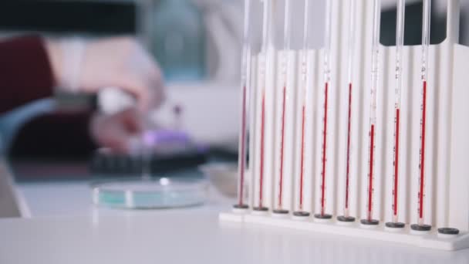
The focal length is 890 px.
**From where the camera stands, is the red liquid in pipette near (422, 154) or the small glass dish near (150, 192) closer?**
the red liquid in pipette

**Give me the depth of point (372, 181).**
about 563 millimeters

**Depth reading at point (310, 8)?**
about 579 millimeters

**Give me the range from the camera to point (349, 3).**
about 577 millimeters

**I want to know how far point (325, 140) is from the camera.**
about 577 millimeters

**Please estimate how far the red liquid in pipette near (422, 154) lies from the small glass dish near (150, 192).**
about 205 millimeters

